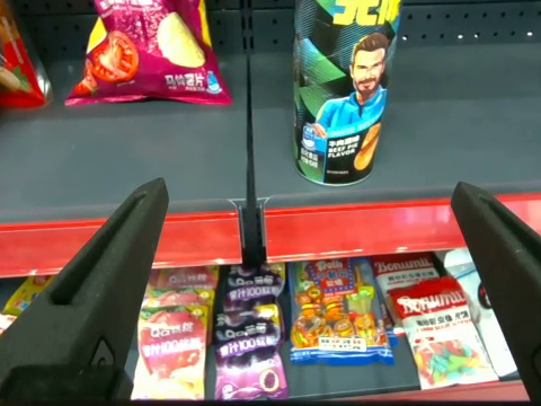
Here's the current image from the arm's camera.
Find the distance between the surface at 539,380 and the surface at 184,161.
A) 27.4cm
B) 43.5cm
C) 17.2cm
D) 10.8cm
A)
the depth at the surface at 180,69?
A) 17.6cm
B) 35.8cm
B)
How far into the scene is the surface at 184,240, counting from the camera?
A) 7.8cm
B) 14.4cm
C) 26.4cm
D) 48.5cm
C)
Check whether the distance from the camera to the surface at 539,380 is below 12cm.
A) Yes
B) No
A)
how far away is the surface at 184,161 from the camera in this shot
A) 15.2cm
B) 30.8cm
B)
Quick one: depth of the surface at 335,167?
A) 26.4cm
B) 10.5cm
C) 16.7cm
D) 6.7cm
A)
